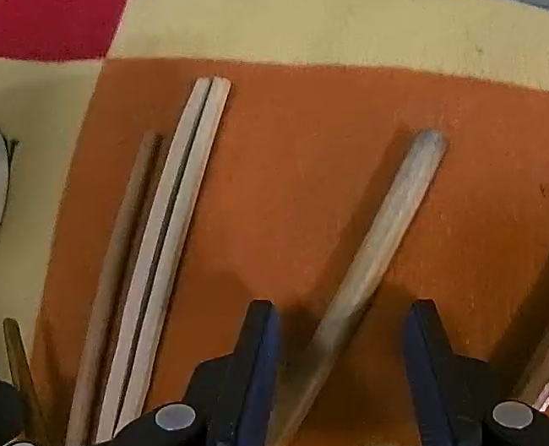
### Judging by depth only, is the wooden handle at (x=371, y=255) nearer to the viewer than point (x=133, y=19)? True or false?
true

### Tell me the distance from the camera to point (x=398, y=400). Give it in centimetres. Round it. Just the number.
12

### distance camera point (x=268, y=133)
Give it in centimetres. Round it. Just the number.
16

